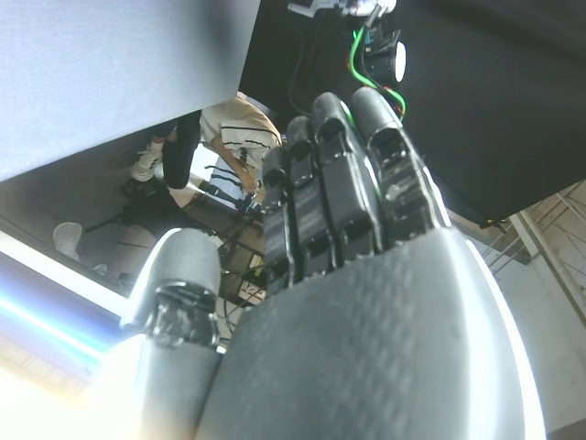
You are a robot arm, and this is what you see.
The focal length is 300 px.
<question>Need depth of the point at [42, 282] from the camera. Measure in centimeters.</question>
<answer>45.4 cm or so.</answer>
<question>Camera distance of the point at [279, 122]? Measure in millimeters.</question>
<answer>1014 mm.</answer>
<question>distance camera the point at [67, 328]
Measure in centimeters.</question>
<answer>40.0 cm, roughly.</answer>
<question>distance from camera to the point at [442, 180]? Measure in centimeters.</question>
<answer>101.1 cm or so.</answer>
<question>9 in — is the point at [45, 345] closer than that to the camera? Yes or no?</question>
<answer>No.</answer>
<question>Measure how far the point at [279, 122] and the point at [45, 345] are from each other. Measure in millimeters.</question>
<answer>Just about 851 mm.</answer>
